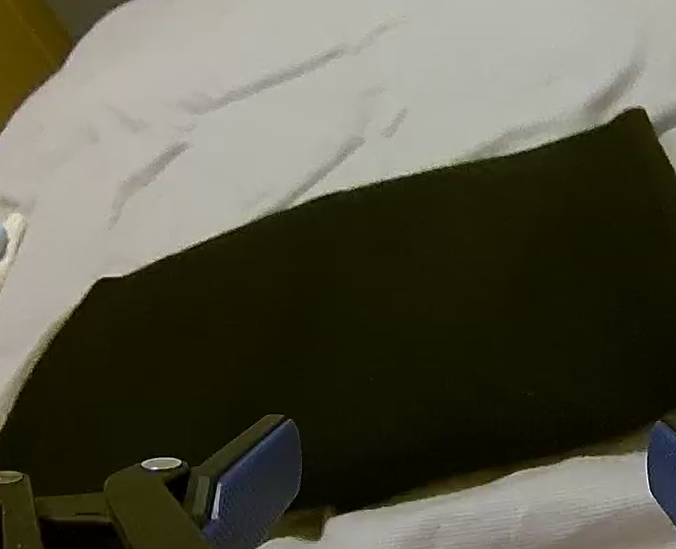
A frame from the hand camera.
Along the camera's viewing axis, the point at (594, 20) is 0.490m out.
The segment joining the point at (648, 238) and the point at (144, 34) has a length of 1.031m.
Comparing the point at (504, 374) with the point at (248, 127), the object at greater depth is the point at (248, 127).
